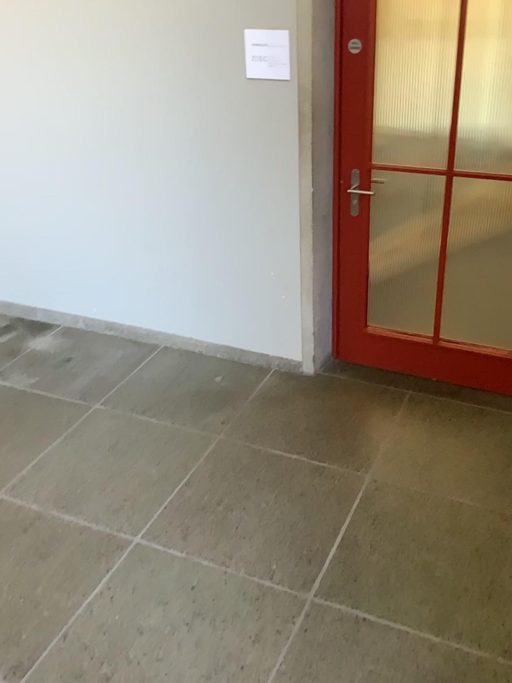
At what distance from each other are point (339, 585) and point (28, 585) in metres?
1.13

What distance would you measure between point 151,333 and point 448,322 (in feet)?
5.49

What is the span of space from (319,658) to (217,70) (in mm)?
2451

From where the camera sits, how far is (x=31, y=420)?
366cm

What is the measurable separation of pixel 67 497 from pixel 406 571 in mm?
1413

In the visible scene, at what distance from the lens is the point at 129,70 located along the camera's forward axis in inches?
139

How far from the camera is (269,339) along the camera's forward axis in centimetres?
393

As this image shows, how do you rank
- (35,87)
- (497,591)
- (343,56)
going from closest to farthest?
(497,591) < (343,56) < (35,87)

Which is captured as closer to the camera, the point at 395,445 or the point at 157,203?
the point at 395,445

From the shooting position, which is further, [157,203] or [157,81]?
[157,203]

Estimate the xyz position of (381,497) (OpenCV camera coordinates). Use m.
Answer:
(0.52, 0.64, 3.07)

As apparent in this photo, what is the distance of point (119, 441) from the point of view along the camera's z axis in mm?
3481

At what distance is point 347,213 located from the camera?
11.8 feet

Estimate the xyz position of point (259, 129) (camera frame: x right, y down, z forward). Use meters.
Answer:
(0.02, -0.98, 3.39)

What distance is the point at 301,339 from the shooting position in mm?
3832

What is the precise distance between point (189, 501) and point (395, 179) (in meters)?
1.71

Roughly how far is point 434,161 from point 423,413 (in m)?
1.19

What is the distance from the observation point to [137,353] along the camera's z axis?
4149 millimetres

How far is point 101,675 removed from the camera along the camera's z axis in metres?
2.45

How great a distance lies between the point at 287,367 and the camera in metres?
3.92

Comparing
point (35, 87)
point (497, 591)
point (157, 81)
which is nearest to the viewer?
point (497, 591)

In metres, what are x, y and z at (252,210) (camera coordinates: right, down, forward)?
(-0.02, -0.64, 3.62)
